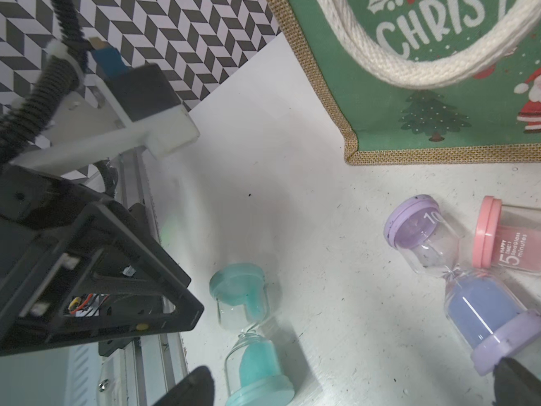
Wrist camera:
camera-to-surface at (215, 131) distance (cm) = 49.6
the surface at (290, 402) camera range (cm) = 18.9
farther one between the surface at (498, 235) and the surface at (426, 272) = surface at (426, 272)
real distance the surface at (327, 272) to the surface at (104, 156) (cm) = 17.0
